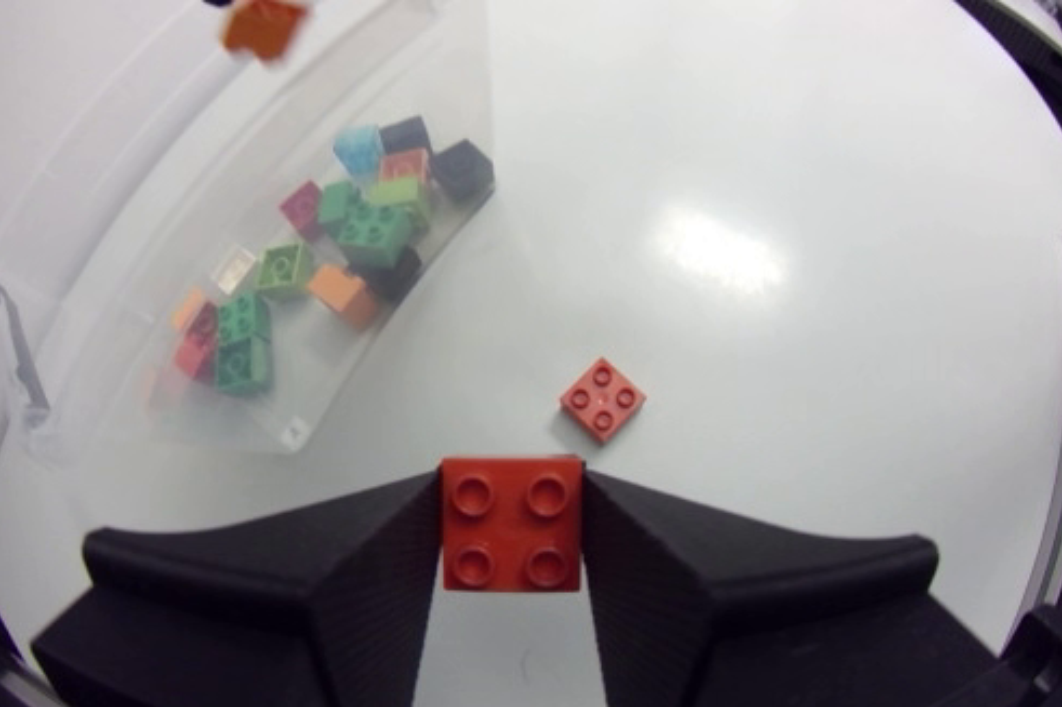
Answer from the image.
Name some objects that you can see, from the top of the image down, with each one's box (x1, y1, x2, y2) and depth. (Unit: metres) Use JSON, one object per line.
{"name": "orange toy brick", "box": [223, 0, 309, 61], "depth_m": 0.143}
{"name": "black toy brick", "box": [381, 117, 433, 156], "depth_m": 0.199}
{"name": "light blue toy brick", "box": [333, 125, 385, 179], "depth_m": 0.179}
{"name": "black toy brick", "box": [430, 141, 493, 203], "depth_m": 0.262}
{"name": "orange toy brick", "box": [379, 147, 430, 184], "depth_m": 0.215}
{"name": "green toy brick", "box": [368, 177, 433, 234], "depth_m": 0.231}
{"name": "green toy brick", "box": [318, 182, 361, 238], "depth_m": 0.185}
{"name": "green toy brick", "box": [337, 203, 413, 268], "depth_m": 0.225}
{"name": "green toy brick", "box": [255, 242, 314, 301], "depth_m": 0.182}
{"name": "black toy brick", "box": [350, 246, 422, 305], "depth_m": 0.272}
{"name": "orange toy brick", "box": [307, 266, 379, 331], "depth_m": 0.233}
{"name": "orange toy brick", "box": [171, 288, 208, 333], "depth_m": 0.139}
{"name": "green toy brick", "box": [218, 292, 270, 344], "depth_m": 0.172}
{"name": "green toy brick", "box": [214, 337, 270, 396], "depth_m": 0.189}
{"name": "orange toy brick", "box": [560, 359, 647, 443], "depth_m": 0.240}
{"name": "orange toy brick", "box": [441, 456, 582, 592], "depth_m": 0.101}

